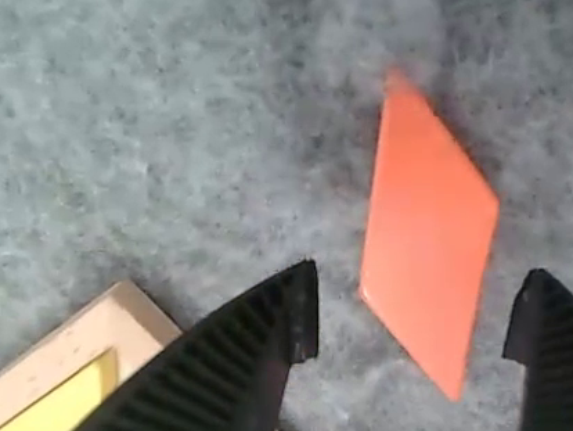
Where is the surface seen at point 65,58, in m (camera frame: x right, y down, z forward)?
(-0.045, -0.032, 0.133)

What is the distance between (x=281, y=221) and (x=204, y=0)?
0.048 metres

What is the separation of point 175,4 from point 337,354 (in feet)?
0.277

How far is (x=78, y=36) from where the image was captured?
0.428ft

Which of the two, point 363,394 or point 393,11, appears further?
point 363,394

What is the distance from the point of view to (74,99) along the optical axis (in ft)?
0.446

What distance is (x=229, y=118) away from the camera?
131mm

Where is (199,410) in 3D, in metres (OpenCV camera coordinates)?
(-0.012, 0.027, 0.091)

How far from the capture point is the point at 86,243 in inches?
5.90

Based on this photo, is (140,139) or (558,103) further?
(140,139)

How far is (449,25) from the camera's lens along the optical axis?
4.52 inches

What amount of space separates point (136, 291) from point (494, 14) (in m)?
0.098

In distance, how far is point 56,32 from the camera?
0.131m

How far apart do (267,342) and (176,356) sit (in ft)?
0.048

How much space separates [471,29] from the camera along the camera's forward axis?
11.4 centimetres

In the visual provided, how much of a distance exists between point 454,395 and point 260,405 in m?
0.055

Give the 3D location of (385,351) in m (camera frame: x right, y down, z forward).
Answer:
(0.023, 0.031, 0.145)

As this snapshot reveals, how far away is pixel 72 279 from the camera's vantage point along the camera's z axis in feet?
0.506

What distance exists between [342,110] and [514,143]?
0.035 metres

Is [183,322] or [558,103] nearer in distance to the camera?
[558,103]

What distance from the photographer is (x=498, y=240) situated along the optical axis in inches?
5.10
